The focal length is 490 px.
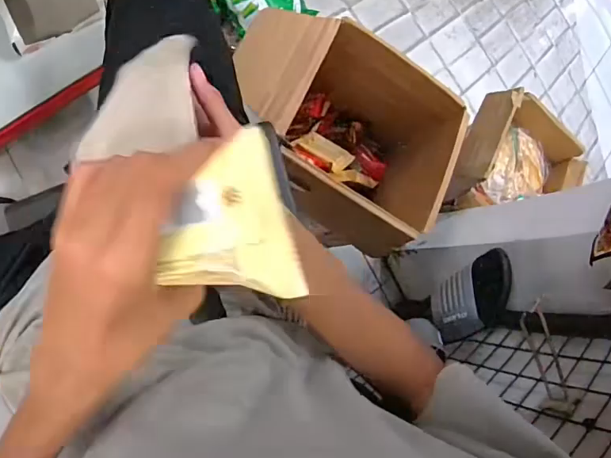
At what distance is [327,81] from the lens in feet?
3.422

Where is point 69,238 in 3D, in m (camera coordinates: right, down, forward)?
(-0.117, 0.007, 0.225)

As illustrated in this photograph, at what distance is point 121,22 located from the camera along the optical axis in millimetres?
601

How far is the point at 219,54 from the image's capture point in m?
0.636

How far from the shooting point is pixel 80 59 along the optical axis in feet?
2.833

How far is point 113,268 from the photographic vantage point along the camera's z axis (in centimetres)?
21.8

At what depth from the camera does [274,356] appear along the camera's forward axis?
442 mm

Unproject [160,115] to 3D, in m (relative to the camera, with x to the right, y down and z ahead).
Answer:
(-0.108, -0.085, 0.346)

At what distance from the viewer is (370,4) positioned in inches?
55.72

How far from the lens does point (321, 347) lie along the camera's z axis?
1.575 feet

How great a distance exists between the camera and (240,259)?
22.7cm
